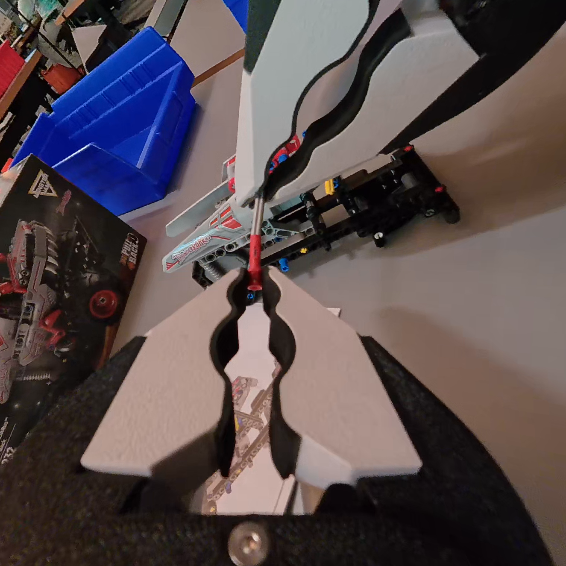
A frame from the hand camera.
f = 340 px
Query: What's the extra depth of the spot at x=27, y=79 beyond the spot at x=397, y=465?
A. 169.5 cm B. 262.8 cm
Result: A
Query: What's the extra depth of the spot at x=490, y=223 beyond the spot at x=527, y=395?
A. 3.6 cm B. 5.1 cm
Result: B
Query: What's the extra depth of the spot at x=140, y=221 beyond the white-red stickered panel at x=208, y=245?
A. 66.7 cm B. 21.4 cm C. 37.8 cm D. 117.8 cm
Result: B
